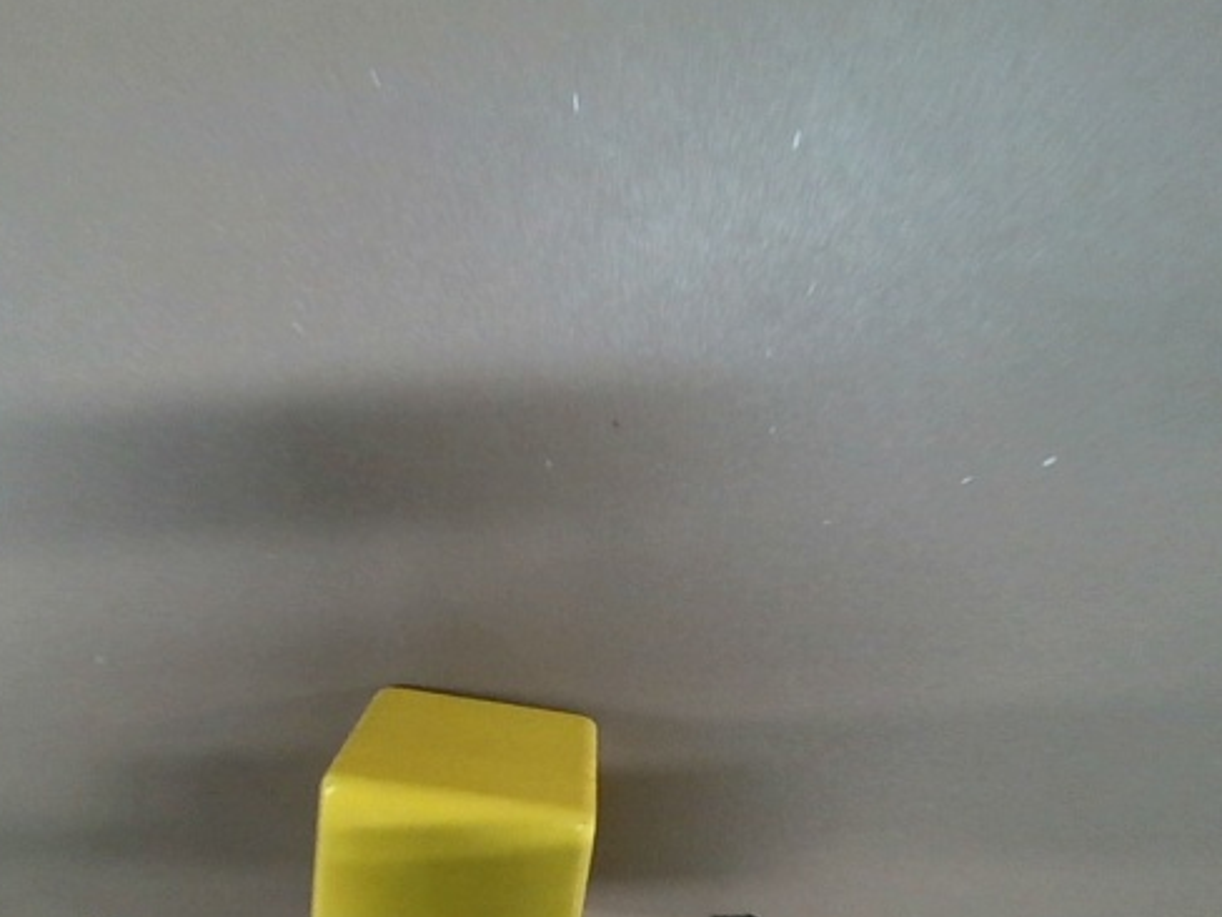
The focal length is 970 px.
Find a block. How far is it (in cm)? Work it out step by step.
Position in the image: (454, 868)
Edges: (316, 842), (586, 884)
Apparent size = sqrt((586 - 316)^2 + (884 - 842)^2) = 273 px
Actual size: about 5.0 cm
Depth = focal length * actual size / apparent size = 970 * 5.0 / 273 = 17.8 cm
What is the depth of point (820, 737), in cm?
20.8
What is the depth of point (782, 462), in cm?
19.4
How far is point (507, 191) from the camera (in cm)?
18.7
